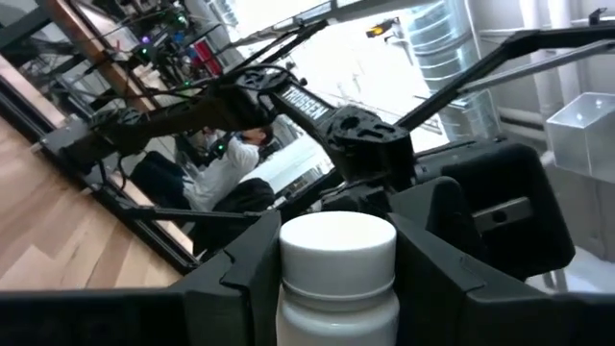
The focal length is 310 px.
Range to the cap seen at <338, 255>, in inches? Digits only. 3.2
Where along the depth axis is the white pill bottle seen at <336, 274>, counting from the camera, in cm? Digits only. 8.2
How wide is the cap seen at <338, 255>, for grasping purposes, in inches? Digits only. 1.2
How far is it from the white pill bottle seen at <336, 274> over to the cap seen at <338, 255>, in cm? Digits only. 0.5
